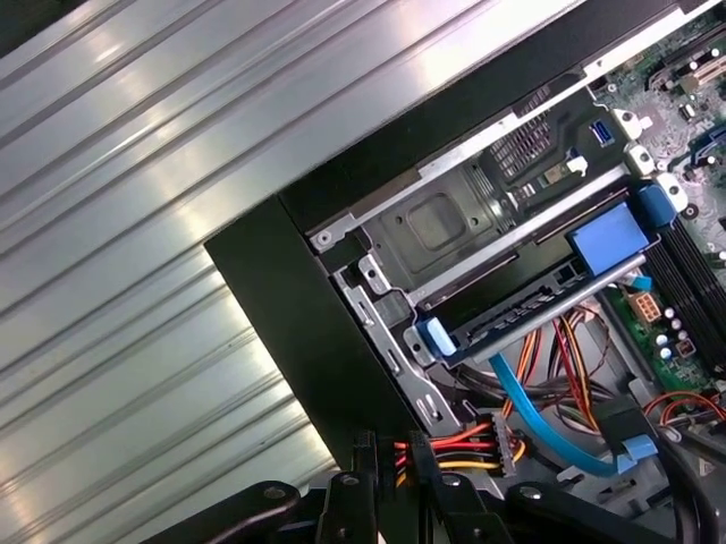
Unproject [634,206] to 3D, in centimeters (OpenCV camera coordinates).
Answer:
(11.4, -3.0, 18.7)

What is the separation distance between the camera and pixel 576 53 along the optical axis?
0.565 feet

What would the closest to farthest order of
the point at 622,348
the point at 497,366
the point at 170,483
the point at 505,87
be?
the point at 505,87, the point at 497,366, the point at 622,348, the point at 170,483

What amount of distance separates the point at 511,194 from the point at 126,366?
1.083ft

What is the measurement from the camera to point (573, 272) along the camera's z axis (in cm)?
19.0

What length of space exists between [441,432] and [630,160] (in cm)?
13.8

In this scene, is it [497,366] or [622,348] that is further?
[622,348]

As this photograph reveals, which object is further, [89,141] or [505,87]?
[89,141]

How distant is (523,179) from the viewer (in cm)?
29.7

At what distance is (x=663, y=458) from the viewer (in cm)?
26.7

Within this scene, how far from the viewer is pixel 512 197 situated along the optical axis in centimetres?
33.1

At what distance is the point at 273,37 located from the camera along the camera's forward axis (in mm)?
353

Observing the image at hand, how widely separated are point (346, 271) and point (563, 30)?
126 millimetres

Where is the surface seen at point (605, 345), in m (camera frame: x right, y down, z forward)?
(0.183, 0.051, 0.336)

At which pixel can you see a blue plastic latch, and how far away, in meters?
[607,239], 0.186 meters

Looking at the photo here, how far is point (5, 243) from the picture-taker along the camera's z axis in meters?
0.36

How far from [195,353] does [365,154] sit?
252mm

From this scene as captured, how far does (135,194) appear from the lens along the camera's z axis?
1.180ft
